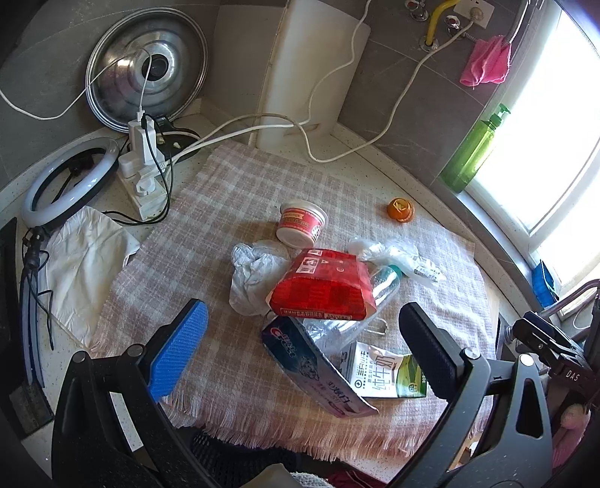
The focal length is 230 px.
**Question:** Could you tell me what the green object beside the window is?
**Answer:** It is a green pump bottle.

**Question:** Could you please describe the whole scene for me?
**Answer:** A pile of used packaging, including a cup, a plastic bottle, crumpled plastic and some cartons, sits on a fringed cloth spread over a counter. Around it are a power strip with cables, a ring-shaped light, a round metal lid and a bright window. Two dark gripper jaws reach in from the bottom of the view.

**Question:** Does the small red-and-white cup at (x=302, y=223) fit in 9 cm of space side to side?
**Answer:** yep

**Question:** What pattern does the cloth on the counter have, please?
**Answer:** It has a checked, plaid-like pattern.

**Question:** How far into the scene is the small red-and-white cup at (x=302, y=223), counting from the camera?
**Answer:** 30.5 cm

